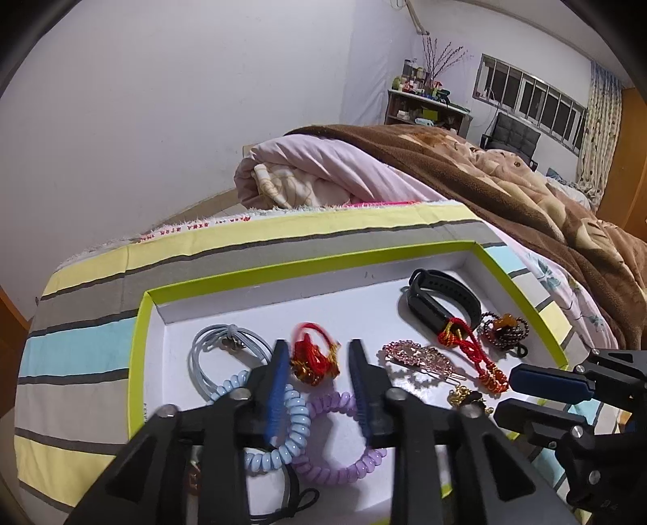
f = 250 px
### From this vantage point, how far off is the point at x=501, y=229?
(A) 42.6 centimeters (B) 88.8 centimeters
(A) 42.6 centimeters

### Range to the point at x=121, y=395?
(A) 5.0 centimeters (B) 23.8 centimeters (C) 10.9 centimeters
(C) 10.9 centimeters

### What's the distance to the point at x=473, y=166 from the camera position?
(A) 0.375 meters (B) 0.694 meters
(B) 0.694 meters

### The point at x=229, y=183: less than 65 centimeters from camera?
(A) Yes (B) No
(B) No

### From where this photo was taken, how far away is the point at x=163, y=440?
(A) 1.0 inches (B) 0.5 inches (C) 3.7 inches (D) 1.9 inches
(D) 1.9 inches

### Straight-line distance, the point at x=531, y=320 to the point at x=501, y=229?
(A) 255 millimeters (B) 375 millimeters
(B) 375 millimeters

